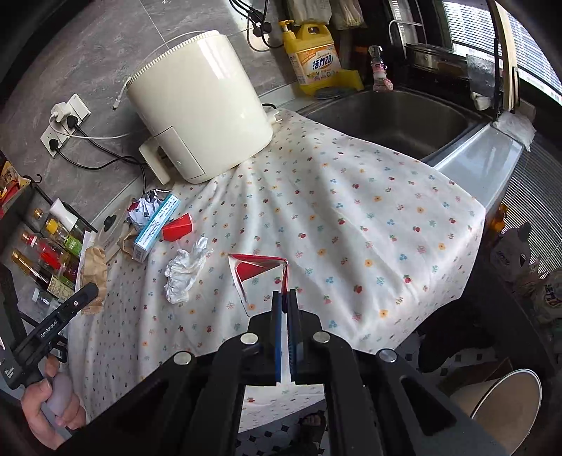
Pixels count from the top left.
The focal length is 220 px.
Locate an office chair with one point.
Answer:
no office chair visible
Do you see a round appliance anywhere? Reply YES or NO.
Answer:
YES
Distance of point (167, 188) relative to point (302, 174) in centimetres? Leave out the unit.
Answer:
32.7
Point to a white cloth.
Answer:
(351, 196)
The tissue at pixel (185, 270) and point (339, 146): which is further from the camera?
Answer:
point (339, 146)
